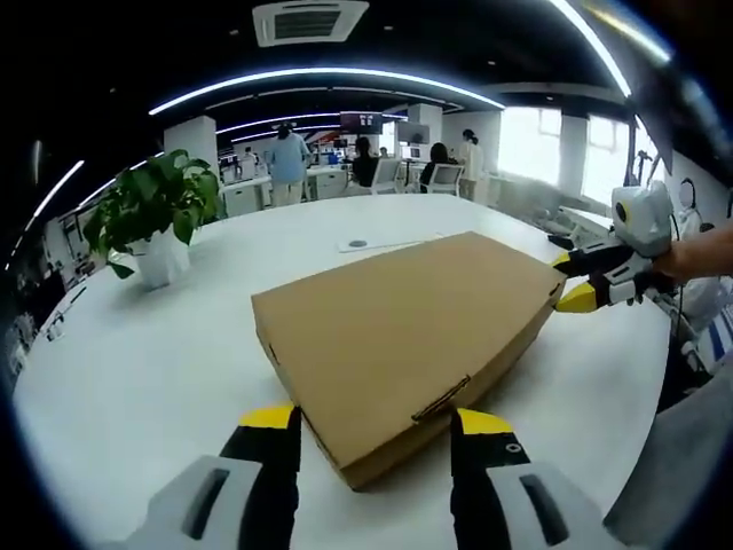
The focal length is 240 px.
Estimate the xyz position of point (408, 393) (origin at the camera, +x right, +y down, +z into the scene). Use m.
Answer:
(0.014, 0.044, 0.105)

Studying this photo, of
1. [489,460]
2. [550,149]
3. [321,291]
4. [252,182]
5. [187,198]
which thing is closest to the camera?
[489,460]

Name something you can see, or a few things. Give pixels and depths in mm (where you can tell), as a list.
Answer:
- white pot (162, 261)
- big round white worktop (148, 367)
- flat brown cardboard shoe box (402, 332): 139 mm
- small round disc (360, 242): 531 mm

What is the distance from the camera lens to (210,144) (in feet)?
11.74

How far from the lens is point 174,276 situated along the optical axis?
40.2 centimetres

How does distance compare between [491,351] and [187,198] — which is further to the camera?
[187,198]

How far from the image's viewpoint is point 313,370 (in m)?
0.12

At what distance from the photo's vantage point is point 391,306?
0.16 metres

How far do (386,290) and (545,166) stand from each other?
490.8 centimetres

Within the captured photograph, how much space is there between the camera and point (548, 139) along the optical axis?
9.316 ft

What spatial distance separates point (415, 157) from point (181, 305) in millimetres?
3723

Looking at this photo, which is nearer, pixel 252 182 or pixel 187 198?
pixel 187 198

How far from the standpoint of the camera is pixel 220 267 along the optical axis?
17.52 inches

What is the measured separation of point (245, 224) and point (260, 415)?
818 millimetres

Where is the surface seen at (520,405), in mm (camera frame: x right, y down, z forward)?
(140, 104, 190)

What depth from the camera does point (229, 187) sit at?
2484mm

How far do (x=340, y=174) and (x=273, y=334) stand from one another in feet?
10.02

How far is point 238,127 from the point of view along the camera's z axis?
13.736 feet
